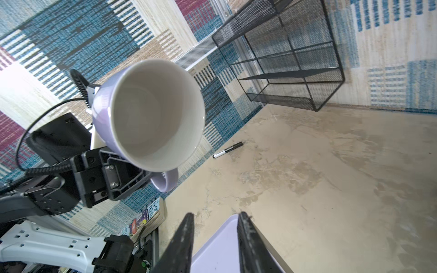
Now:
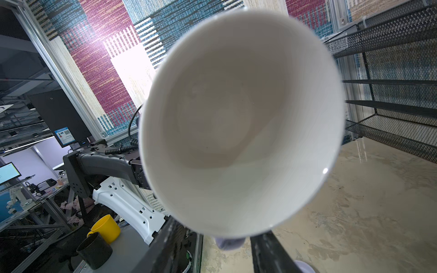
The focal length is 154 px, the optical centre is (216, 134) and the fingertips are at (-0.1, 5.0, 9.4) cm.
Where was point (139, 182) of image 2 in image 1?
[47, 210]
